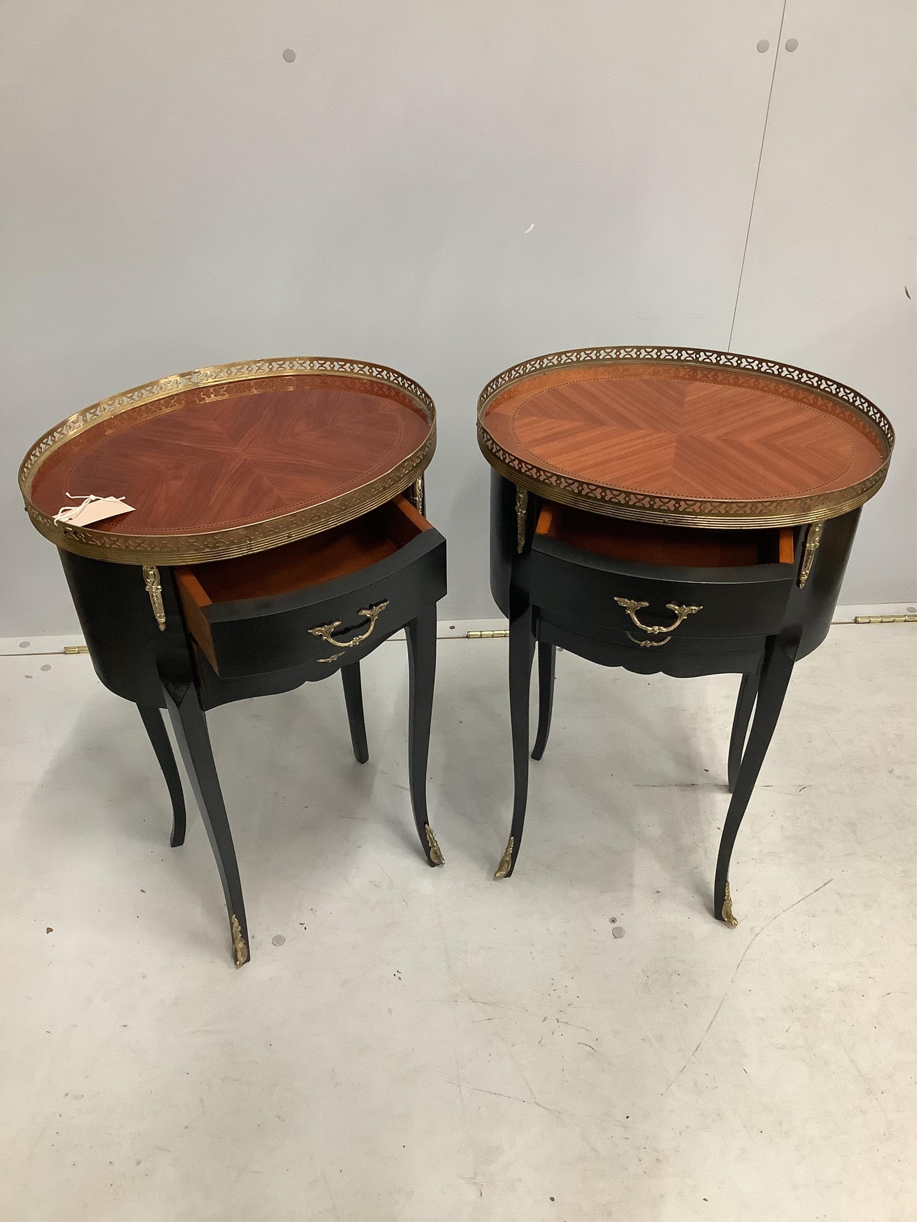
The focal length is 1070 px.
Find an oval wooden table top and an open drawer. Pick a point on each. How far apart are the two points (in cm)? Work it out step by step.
Oval wooden table top: at (684, 435), depth: about 133.6 cm
Open drawer: at (314, 594), depth: about 112.3 cm
Gap in the image plane: about 47.5 cm
Depth gap = 133.6 - 112.3 = 21.3 cm
Total distance = sqrt(gap in the image plane^2 + depth gap^2) = sqrt(47.5^2 + 21.3^2) = 52.1 cm
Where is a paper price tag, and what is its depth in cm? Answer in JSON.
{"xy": [92, 510], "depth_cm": 117.2}
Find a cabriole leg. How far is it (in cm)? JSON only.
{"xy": [209, 799], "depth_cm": 127.8}
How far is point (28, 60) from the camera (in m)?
1.483
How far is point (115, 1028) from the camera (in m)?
1.338
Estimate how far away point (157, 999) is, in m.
1.367
